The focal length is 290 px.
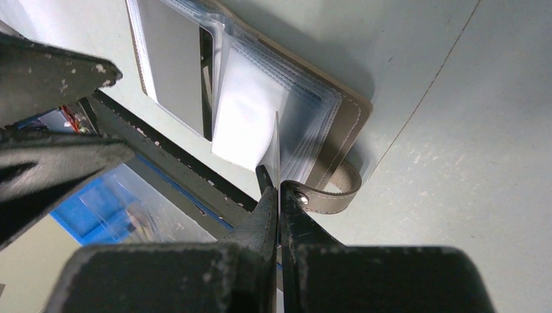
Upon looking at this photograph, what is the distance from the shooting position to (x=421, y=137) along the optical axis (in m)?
0.11

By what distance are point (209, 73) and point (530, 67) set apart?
0.13m

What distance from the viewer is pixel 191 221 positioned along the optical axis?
1.261 feet

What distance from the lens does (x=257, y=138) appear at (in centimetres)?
16.3

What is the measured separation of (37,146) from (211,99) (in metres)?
0.09

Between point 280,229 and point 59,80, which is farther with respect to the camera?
point 59,80

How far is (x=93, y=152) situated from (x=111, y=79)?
57mm

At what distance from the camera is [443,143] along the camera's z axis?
0.11m

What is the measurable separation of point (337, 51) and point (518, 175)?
79 mm

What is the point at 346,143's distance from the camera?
129 millimetres

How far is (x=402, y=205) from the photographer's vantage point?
14.1 cm

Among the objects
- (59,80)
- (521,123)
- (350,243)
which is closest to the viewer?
(521,123)

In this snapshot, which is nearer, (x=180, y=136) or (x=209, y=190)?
(x=180, y=136)

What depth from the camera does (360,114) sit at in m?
0.12

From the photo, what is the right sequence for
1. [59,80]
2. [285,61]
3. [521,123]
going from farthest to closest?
[59,80] → [285,61] → [521,123]

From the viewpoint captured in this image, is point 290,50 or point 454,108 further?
point 290,50

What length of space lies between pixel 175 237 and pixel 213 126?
1.296ft

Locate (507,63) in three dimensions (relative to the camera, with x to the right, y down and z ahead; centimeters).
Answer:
(6.8, -2.7, 8.2)

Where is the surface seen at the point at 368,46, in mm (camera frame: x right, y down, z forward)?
(34, -40, 105)

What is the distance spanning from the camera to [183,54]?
161mm

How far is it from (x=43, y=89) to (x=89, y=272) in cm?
15.7

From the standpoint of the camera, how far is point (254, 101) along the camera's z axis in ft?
0.47

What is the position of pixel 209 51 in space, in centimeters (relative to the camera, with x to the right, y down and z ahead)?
(-3.3, -5.3, 14.5)
